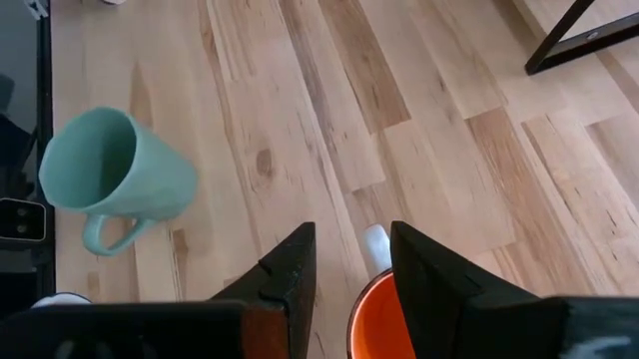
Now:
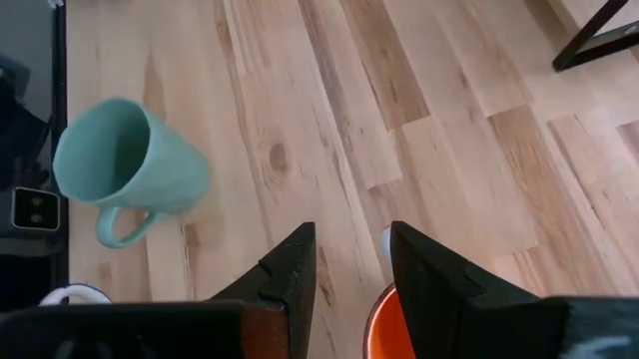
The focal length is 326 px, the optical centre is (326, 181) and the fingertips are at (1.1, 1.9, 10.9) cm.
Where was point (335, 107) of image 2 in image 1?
[320, 113]
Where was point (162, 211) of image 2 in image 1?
[149, 218]
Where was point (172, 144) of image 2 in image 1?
[158, 151]
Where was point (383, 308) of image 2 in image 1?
[366, 305]
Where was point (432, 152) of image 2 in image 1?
[414, 153]
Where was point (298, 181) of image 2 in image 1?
[284, 186]
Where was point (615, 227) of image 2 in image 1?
[587, 222]
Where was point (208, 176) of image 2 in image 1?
[195, 182]
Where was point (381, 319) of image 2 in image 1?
[365, 317]
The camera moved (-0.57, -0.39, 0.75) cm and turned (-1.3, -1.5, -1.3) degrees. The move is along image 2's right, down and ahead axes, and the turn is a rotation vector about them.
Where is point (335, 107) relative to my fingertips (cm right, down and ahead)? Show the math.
Same point in image 1: (320, 113)
Lens distortion: small
Without the rotation = (320, 113) rotated by (1.3, 1.5, 1.3) degrees = (330, 105)
Disparity in x = 330 - 335 = -5 px, too small to triangulate
Estimated depth ≈ 32.8 cm
Right of the camera = (x - centre x) × depth / focal length = (335 - 326) × 32.8 / 326 = 0.9 cm
Down from the camera = (y - centre y) × depth / focal length = (107 - 181) × 32.8 / 326 = -7.4 cm
From the fingertips = (right, down, depth) - fingertips = (0.9, -7.4, 32.8) - (1.1, 1.9, 10.9) = (-0.2, -9.3, 21.9) cm
Between the fingers? no
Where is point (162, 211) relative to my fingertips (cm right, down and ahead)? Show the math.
Same point in image 1: (149, 218)
Lens distortion: small
Without the rotation = (149, 218) rotated by (1.3, 1.5, 1.3) degrees = (160, 206)
Disparity in y = 206 - 211 = -5 px, too small to triangulate
Estimated depth ≈ 30.2 cm
Right of the camera ≈ -15.3 cm
Down from the camera ≈ 2.9 cm
From the fingertips = (right, down, depth) - fingertips = (-15.3, 2.9, 30.2) - (1.1, 1.9, 10.9) = (-16.4, 1.0, 19.3) cm
Between the fingers? no
